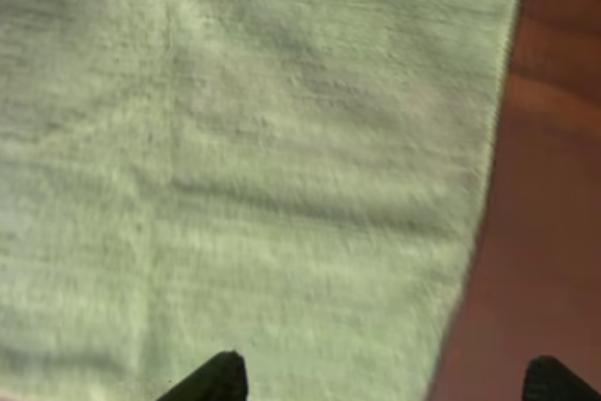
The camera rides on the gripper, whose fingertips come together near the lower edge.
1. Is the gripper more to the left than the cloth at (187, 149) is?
No
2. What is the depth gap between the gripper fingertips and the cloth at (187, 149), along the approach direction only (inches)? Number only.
6.9
